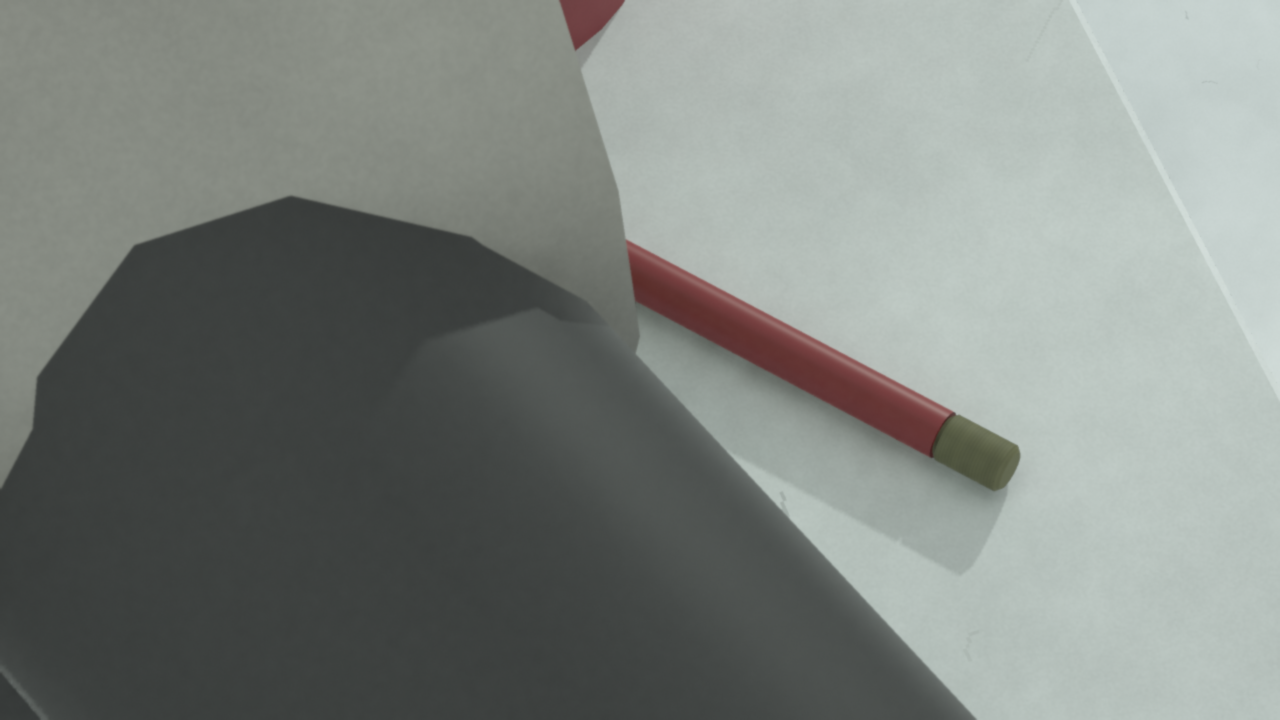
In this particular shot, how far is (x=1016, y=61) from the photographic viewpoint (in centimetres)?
103.0

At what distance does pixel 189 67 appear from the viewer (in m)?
0.568

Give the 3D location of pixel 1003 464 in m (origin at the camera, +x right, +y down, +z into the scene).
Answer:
(0.067, 0.019, 0.967)

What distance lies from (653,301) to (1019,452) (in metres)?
0.076

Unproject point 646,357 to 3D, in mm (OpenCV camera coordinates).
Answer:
(1, 0, 991)

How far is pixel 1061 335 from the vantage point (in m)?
0.993

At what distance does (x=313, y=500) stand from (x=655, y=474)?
0.038 m

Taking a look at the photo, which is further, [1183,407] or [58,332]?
[1183,407]

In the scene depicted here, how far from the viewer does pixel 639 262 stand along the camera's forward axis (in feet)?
3.252

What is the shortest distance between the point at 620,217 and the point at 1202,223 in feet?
4.836

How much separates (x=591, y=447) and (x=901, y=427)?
0.413m

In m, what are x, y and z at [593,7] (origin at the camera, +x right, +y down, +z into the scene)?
(-0.009, -0.069, 1.026)

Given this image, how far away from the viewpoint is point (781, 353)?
0.981 meters

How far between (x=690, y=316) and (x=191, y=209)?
1.389ft

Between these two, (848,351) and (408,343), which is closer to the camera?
(408,343)

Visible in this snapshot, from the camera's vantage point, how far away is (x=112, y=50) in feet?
1.860

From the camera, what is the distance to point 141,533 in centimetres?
56.1

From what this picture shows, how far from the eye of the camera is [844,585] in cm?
57.7

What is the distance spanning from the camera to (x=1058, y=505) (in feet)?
3.190

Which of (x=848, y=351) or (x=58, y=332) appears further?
(x=848, y=351)

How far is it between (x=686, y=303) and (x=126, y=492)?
43.1 cm
